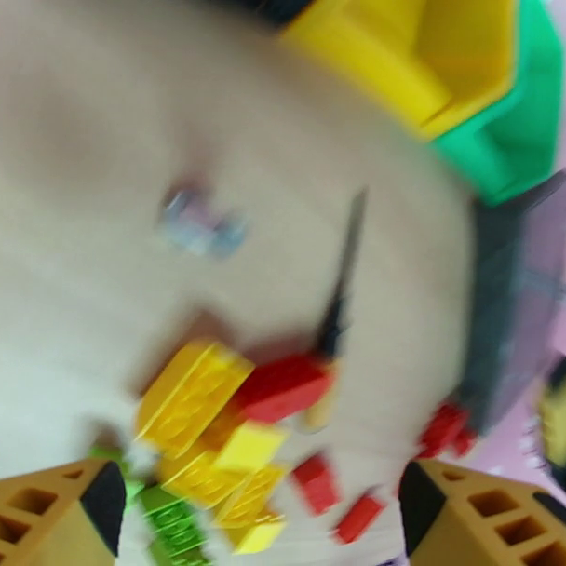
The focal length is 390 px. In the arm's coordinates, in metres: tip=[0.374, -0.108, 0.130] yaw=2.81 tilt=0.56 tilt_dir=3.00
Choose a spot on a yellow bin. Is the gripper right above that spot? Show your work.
Yellow bin: at (436, 61)
Spot straight below the gripper: (133, 311)
Gap right in the image ≈ 0.188 m
Gap up in the image ≈ 0.143 m
Image right, in the arm's axes = (cos(yaw), sin(yaw)) = (cos(2.81), sin(2.81)) = (-0.946, 0.326)
Image up, in the arm's axes = (-sin(yaw), cos(yaw)) = (-0.326, -0.946)
Move = gap right × image right + gap up × image up = 0.188 × (-0.946, 0.326) + 0.143 × (-0.326, -0.946) = (-0.224, -0.074) m
New position = tip + move = (0.374, -0.108) + (-0.224, -0.074) = (0.150, -0.182) m
Distance to move = √((-0.224)² + (-0.074)²) = 0.236 m
Lined up (within 0.02 m)? 0.236 ≥ 0.02, so no
